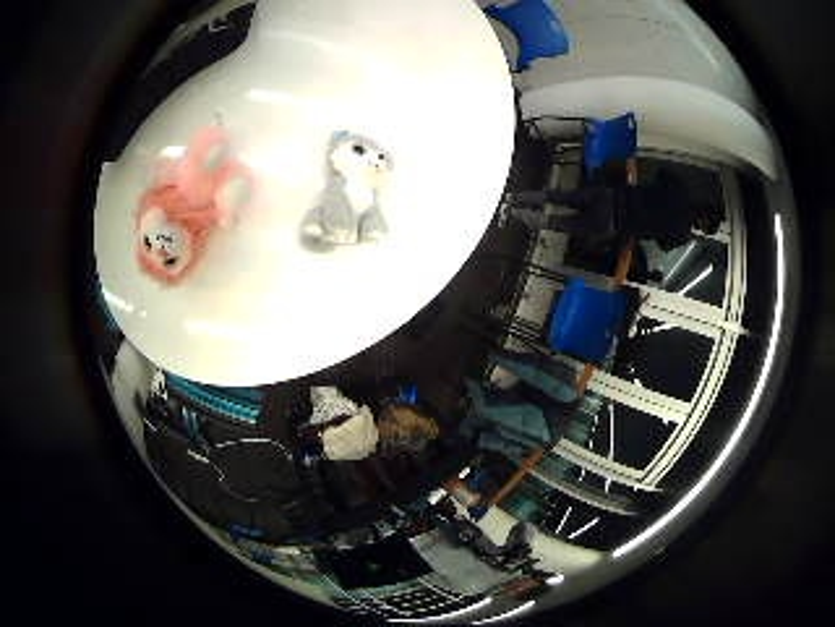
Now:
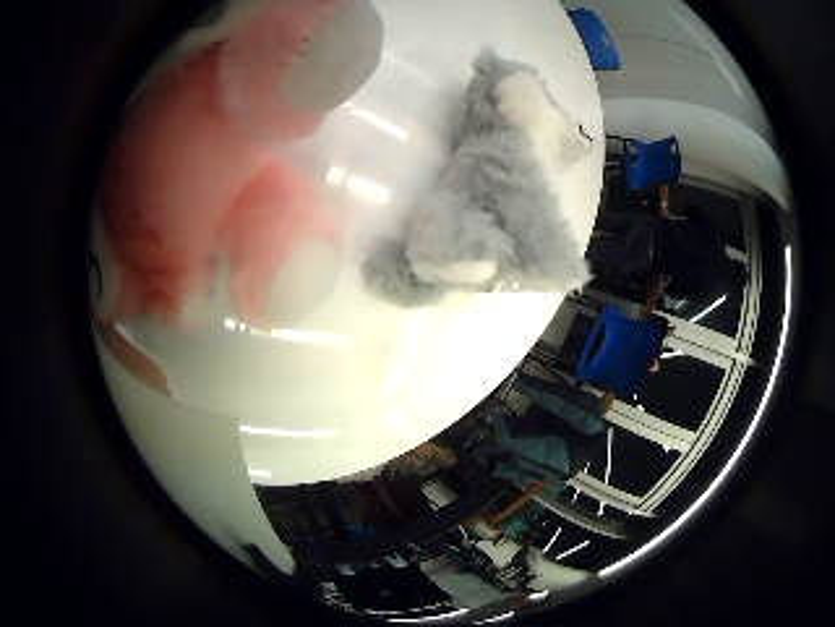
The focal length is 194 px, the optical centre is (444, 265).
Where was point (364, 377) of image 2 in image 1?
[302, 292]
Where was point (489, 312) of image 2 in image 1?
[375, 262]
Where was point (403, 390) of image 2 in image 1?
[325, 304]
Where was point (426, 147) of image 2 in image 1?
[319, 183]
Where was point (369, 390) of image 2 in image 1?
[306, 300]
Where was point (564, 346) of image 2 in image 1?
[546, 322]
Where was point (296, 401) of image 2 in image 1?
[271, 303]
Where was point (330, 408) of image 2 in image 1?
[287, 310]
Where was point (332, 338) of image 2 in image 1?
[287, 269]
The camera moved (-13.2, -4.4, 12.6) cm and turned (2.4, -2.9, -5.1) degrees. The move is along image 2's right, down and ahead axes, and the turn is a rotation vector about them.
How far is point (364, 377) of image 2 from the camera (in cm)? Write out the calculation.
In image 1: (302, 292)
Lens distortion: too large to triangulate
Depth ≈ 11.0 cm
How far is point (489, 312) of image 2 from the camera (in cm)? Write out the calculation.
In image 1: (375, 262)
Lens distortion: small
Without the rotation = (375, 262) rotated by (-2.4, 2.9, 5.1) degrees = (386, 265)
Shift in x = 386 - 489 = -103 px
Pixels from centre = 386 - 444 = -58 px
Depth = (focal length × move right - pixels from centre × move ahead) / shift = (194 × (-13.2) - (-58) × 12.6) / (-103) = (-2560.8 - (-730.8)) / (-103) = -1830 / (-103) = 17.8 cm
